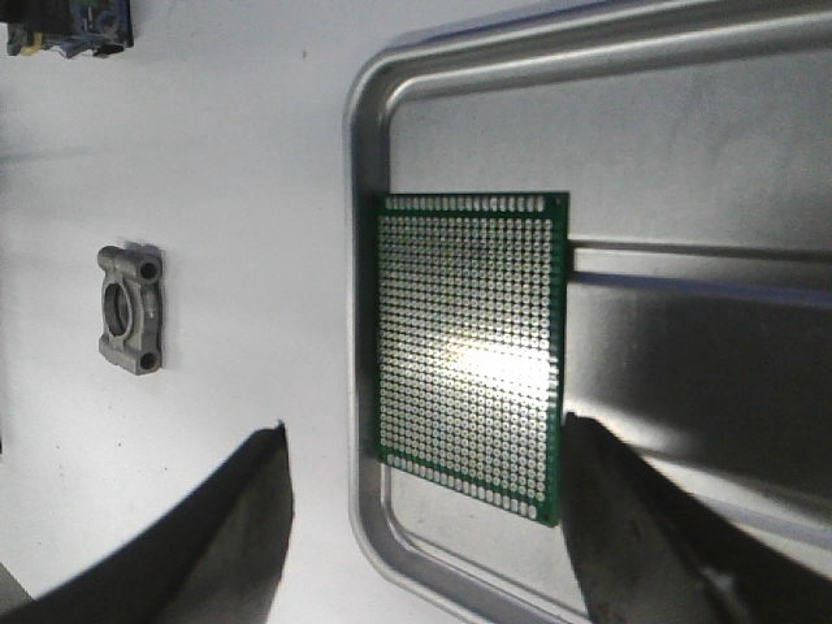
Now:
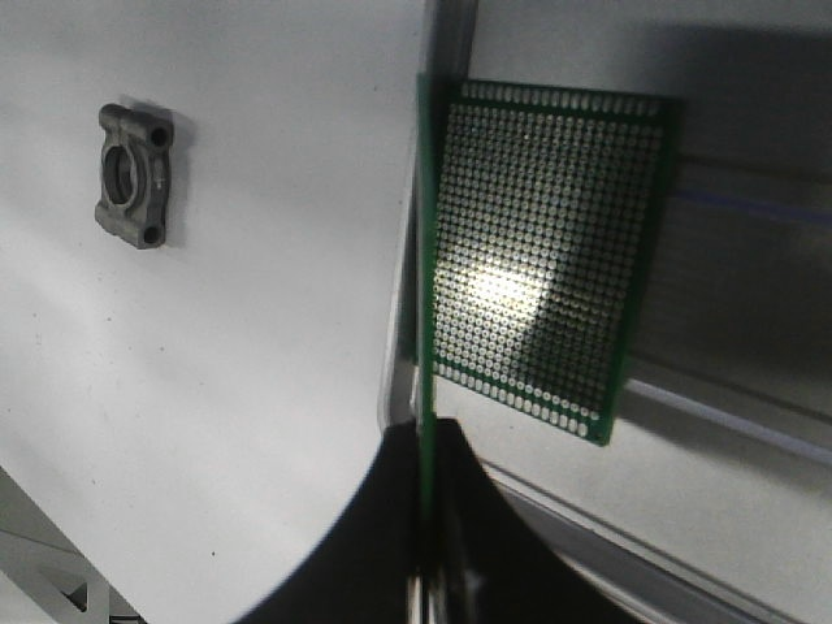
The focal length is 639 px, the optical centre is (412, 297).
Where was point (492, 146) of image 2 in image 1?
[416, 250]
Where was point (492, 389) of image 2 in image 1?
[448, 479]
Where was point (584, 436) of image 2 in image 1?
[535, 518]
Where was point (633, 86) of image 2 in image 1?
[522, 186]
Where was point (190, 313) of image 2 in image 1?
[187, 432]
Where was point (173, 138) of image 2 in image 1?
[162, 270]
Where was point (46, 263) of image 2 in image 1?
[64, 396]
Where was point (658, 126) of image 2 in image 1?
[547, 219]
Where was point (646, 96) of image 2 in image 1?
[533, 193]
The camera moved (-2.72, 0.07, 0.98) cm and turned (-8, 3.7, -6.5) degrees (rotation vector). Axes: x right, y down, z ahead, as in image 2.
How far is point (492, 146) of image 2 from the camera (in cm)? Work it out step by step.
Match in image 1: (416, 250)
Lens distortion: small
Corrected for the turn = (416, 250) rotated by (8, -3.7, 6.5) degrees = (385, 157)
Parallax in x = 385 - 492 = -107 px
Pixels from centre = 385 - 412 = -27 px
Depth = (focal length · move right - pixels from centre · move ahead) / parallax = (639 · (-2.72) - (-27) · 0.98) / (-107) = (-1738.08 - (-26.46)) / (-107) = -1711.62 / (-107) = 16.0 cm
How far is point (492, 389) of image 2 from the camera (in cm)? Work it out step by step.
Match in image 1: (448, 479)
Lens distortion: small
Corrected for the turn = (448, 479) rotated by (8, -3.7, 6.5) degrees = (391, 386)
Parallax in x = 391 - 492 = -101 px
Pixels from centre = 391 - 412 = -21 px
Depth = (focal length · move right - pixels from centre · move ahead) / parallax = (639 · (-2.72) - (-21) · 0.98) / (-101) = (-1738.08 - (-20.58)) / (-101) = -1717.5 / (-101) = 17.0 cm
